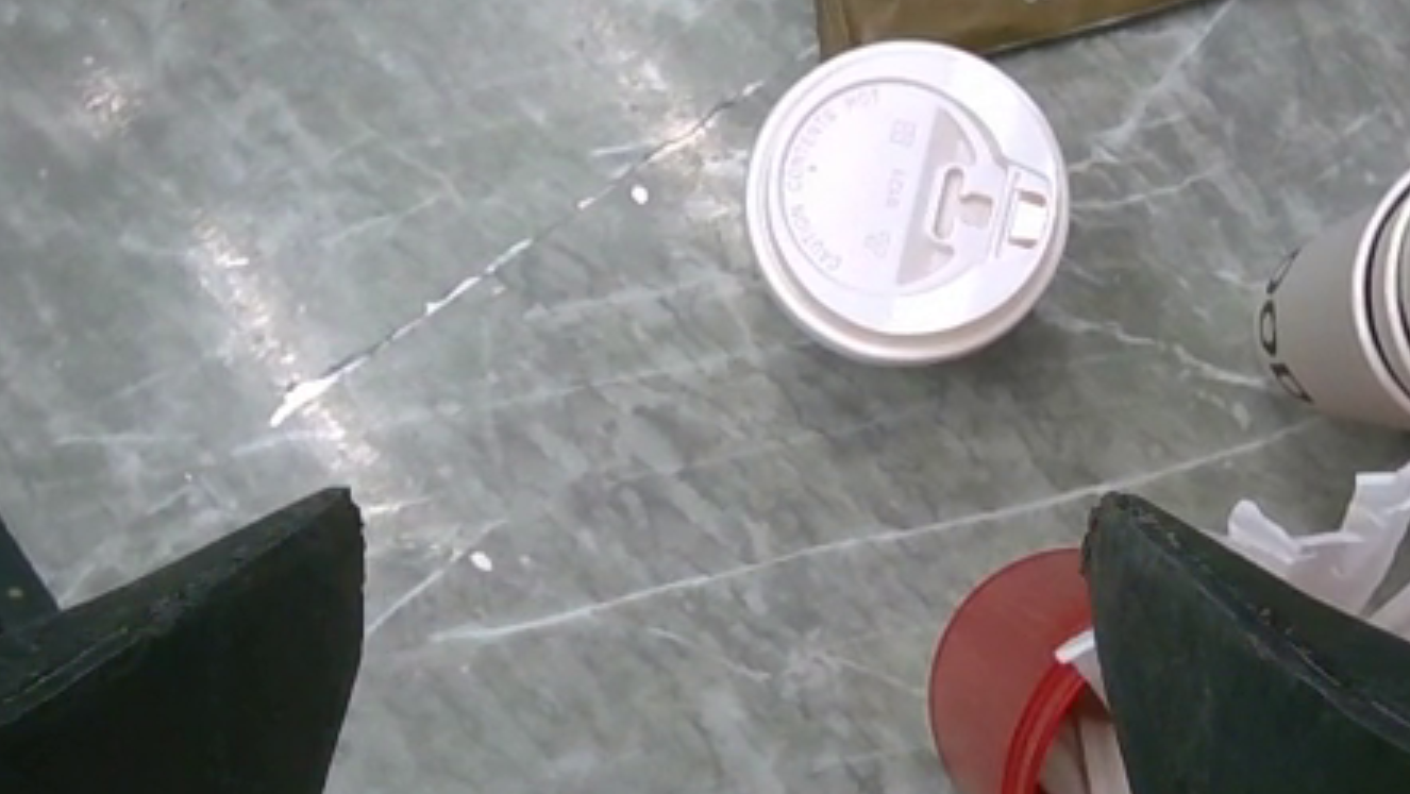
**Tell me the width of the white lid in the real world. In millimeters, please.**
88mm

**distance from camera to the white lid, in millimeters?**
338mm

